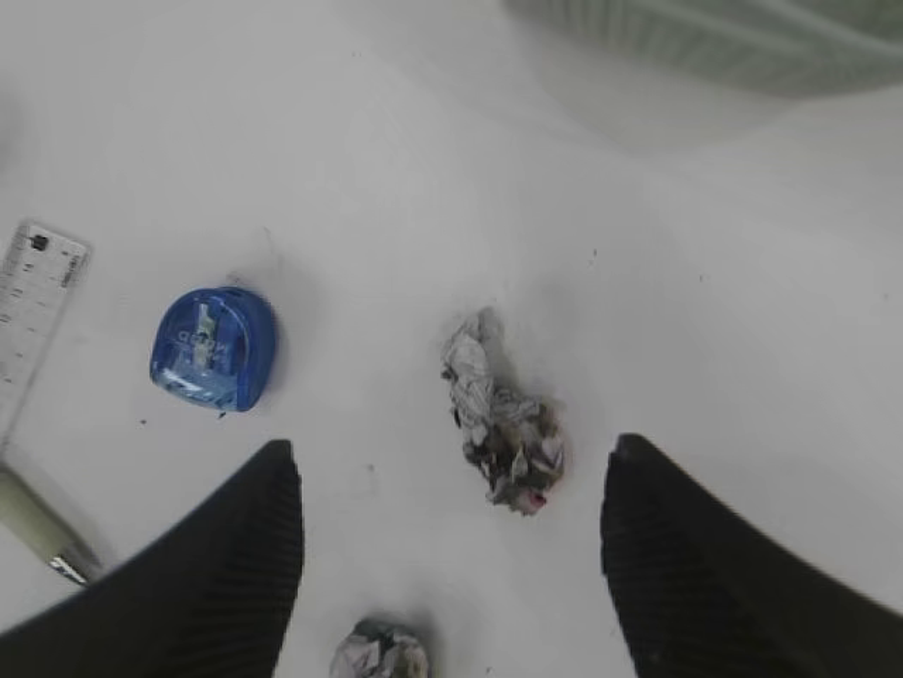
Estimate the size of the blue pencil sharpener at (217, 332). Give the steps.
True span ~ 4.1 cm
Edge pixels: (200, 405), (229, 287)
Span in pixels = sqrt((229 - 200)**2 + (405 - 287)**2) = 122 px
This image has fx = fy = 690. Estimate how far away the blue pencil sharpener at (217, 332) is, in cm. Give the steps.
Depth = focal length * true span / span in pixels = 690 * 4.1 / 122 = 23.2 cm
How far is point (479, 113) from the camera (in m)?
0.232
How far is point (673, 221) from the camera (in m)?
0.226
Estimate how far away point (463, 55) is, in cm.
23.2
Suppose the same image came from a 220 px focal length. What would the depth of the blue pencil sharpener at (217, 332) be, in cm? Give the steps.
Depth = focal length * true span / span in pixels = 220 * 4.1 / 122 = 7.4 cm
